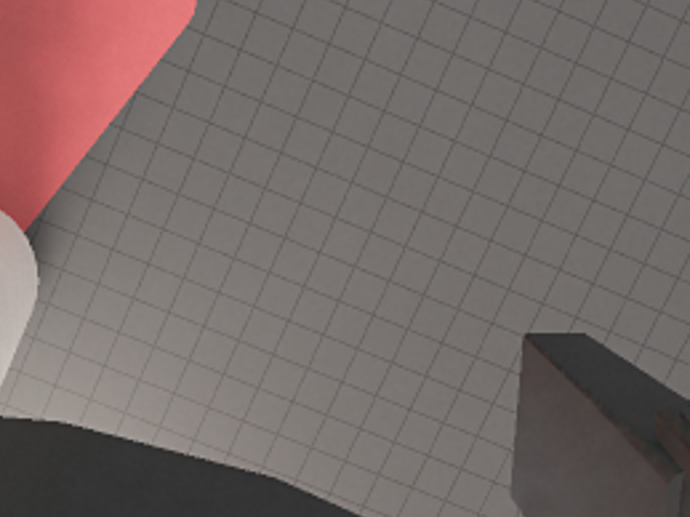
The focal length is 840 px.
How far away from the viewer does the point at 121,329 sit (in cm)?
36.2

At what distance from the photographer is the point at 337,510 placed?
28mm

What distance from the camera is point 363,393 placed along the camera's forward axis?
0.395m

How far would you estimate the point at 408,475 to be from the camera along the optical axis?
0.410 metres

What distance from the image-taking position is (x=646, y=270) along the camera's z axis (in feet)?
1.343

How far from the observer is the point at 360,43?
0.354 m

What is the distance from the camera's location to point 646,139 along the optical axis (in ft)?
1.290

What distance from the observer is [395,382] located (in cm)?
39.7

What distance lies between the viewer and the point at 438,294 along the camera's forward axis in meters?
0.391
